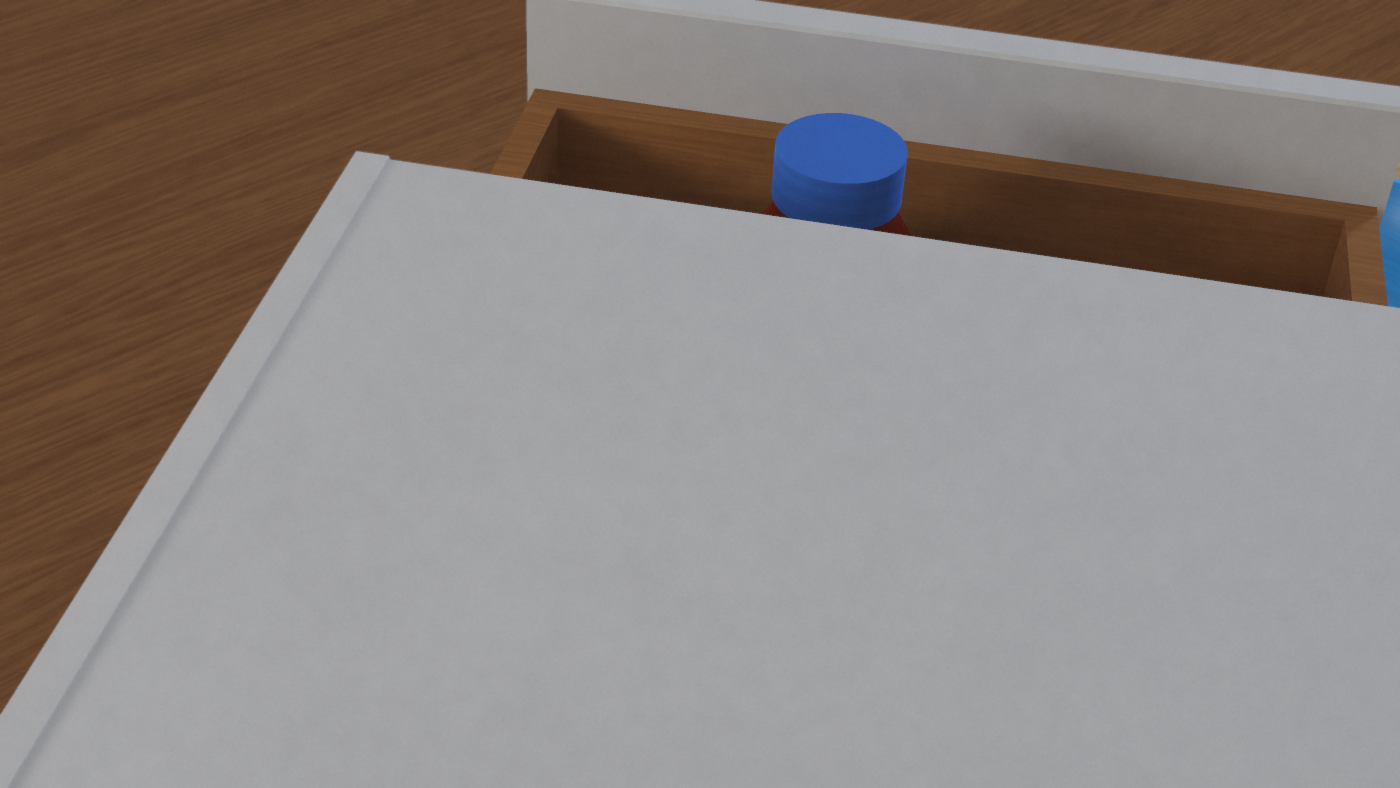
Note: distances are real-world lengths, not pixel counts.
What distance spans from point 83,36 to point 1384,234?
7.398 ft

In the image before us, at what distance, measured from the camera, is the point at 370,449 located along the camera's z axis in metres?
0.353

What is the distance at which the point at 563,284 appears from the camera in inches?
15.50

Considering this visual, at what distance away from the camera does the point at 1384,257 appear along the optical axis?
933 millimetres

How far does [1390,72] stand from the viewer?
2895mm

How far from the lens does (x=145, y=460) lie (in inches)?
84.01

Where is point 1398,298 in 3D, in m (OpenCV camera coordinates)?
(0.318, -0.043, 0.925)

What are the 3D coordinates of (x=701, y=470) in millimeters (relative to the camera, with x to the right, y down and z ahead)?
(0, 13, 353)

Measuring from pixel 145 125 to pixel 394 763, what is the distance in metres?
2.474

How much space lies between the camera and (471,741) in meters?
0.303

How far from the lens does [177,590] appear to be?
12.78 inches

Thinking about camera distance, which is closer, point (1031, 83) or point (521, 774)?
point (521, 774)

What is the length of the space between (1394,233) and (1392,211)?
10mm

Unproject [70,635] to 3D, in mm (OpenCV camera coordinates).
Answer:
(-98, 37, 315)

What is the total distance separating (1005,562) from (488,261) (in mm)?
123

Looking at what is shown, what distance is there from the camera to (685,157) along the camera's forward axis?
517 mm

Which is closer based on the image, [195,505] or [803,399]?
[195,505]

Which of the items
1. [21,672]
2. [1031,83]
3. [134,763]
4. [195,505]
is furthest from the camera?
[21,672]

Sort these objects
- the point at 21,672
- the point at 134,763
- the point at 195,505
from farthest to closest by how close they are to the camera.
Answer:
the point at 21,672, the point at 195,505, the point at 134,763

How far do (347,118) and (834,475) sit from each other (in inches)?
94.72

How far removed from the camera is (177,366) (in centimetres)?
225.8

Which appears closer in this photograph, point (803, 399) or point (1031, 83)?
point (803, 399)

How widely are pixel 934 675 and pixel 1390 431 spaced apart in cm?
11.0
